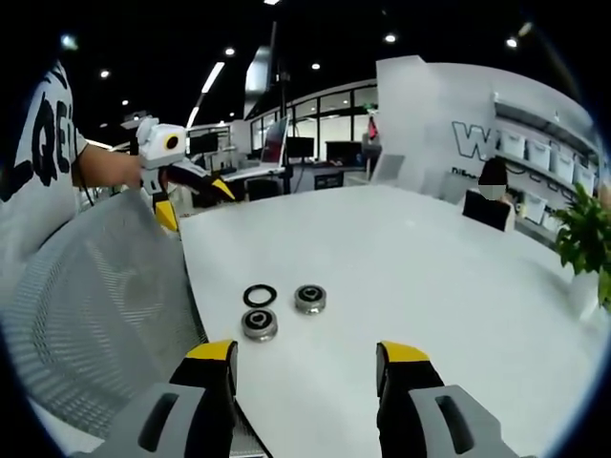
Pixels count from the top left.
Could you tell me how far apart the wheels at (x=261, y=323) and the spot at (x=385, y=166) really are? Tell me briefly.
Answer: About 1817 millimetres apart.
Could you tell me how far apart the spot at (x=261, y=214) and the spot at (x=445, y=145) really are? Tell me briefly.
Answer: About 2342 millimetres apart.
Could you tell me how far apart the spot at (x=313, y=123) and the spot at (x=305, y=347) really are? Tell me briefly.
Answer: About 4564 millimetres apart.
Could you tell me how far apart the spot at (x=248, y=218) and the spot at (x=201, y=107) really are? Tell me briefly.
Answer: About 4566 millimetres apart.
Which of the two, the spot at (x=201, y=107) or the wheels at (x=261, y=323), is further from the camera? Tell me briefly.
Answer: The spot at (x=201, y=107) lies farther out.
